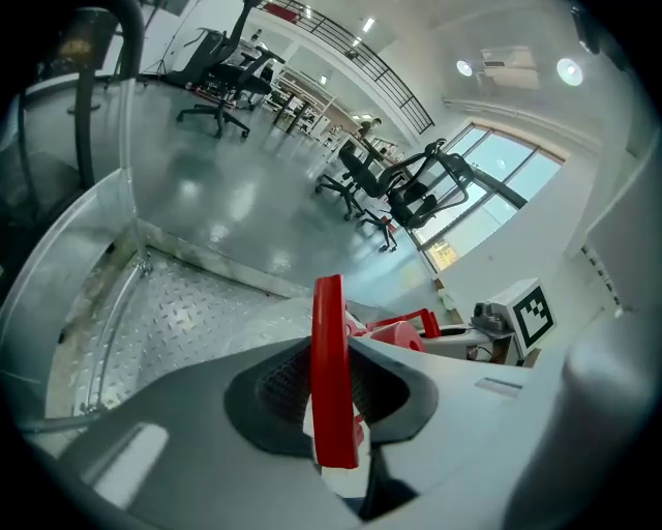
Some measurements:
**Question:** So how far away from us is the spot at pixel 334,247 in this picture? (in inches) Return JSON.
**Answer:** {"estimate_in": 38.7}

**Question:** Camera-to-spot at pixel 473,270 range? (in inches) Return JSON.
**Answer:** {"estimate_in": 91.3}

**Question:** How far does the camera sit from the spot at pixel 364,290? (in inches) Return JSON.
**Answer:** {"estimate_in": 36.1}

